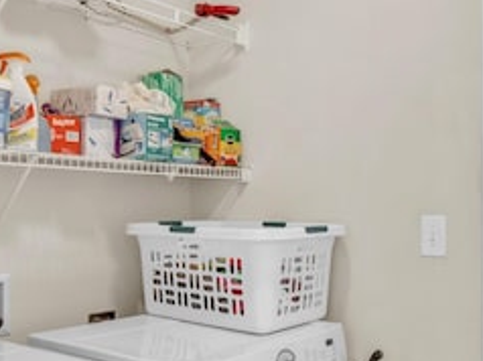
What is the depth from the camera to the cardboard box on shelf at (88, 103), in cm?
191.9
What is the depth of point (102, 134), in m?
1.931
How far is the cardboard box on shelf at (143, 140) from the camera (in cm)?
197.9
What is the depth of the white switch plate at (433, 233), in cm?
193.8
